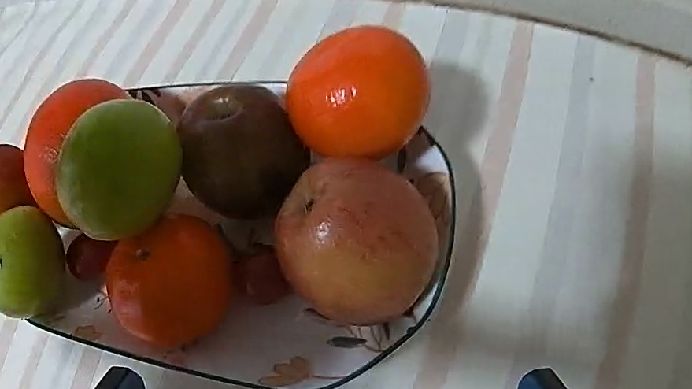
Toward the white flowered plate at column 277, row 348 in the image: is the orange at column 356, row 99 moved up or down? Down
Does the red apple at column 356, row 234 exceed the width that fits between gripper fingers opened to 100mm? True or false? False
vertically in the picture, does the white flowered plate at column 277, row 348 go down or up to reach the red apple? Up
